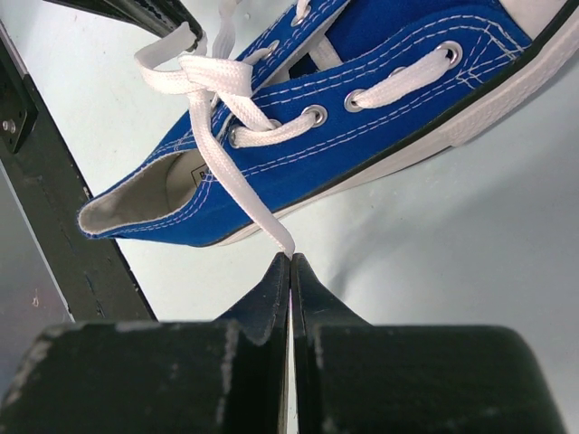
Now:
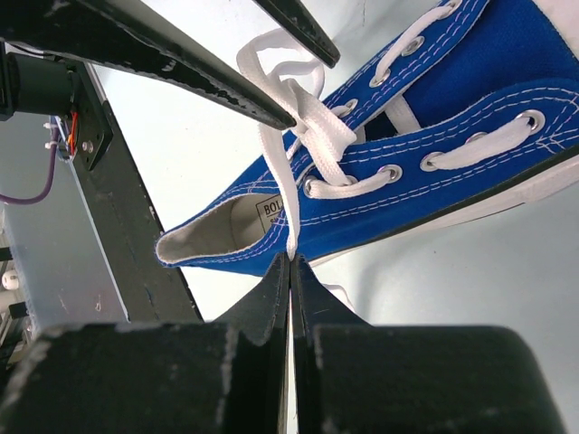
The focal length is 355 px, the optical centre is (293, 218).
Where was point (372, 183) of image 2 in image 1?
[296, 126]
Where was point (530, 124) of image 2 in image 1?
[449, 57]
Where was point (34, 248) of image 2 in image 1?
out of view
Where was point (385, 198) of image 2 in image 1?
[313, 145]
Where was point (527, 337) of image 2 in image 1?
[461, 282]
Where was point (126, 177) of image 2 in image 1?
[56, 158]
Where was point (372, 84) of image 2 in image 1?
[293, 23]
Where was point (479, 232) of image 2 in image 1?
[412, 182]
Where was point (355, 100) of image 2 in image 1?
[276, 41]
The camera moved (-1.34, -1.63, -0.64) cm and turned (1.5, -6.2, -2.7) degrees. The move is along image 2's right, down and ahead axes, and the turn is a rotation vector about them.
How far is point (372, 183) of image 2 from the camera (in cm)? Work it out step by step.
In image 1: (296, 126)
Lens distortion: small
Without the rotation = (296, 126) rotated by (-1.5, 6.2, 2.7) degrees = (339, 136)
Disparity in y = 136 - 183 = -47 px
Pixels from centre = 136 - 218 = -82 px
Depth = (focal length · move down - pixels from centre · move ahead) / disparity = (355 · (-1.63) - (-82) · (-0.64)) / (-47) = (-578.65 - 52.48) / (-47) = -631.13 / (-47) = 13.4 cm
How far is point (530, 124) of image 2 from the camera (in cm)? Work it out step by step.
In image 1: (449, 57)
Lens distortion: small
Without the rotation = (449, 57) rotated by (-1.5, 6.2, 2.7) degrees = (503, 68)
Disparity in y = 68 - 124 = -56 px
Pixels from centre = 68 - 218 = -150 px
Depth = (focal length · move down - pixels from centre · move ahead) / disparity = (355 · (-1.63) - (-150) · (-0.64)) / (-56) = (-578.65 - 96) / (-56) = -674.65 / (-56) = 12.0 cm
